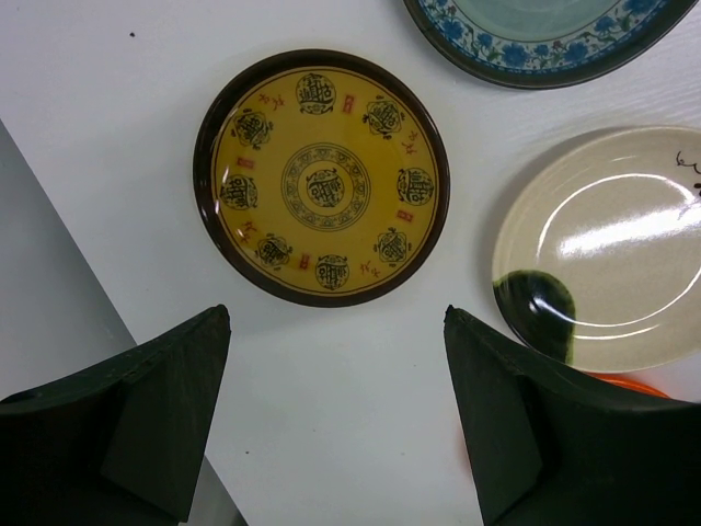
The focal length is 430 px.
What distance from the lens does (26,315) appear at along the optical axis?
330 millimetres

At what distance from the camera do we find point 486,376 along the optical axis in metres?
0.103

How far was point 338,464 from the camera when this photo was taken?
0.357 m

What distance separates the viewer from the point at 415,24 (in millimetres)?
210

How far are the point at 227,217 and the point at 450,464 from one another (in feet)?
0.839

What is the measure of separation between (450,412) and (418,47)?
0.248m

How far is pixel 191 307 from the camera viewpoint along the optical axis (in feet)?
1.026

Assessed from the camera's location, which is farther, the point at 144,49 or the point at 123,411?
the point at 144,49

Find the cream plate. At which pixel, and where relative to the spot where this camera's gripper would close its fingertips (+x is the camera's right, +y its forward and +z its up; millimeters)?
[602, 247], offset (155, 106, 28)

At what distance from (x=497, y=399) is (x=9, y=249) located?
380 mm

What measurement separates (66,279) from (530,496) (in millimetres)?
398

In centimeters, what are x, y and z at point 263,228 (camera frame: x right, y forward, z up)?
(-5.9, 27.8, 2.3)

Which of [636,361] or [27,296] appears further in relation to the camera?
[27,296]

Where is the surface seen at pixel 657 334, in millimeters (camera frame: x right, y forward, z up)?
(190, 266, -45)

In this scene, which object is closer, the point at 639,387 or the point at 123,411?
the point at 123,411

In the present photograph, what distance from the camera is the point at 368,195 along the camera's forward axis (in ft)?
0.856

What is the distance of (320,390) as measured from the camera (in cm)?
32.8

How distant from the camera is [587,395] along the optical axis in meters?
0.072
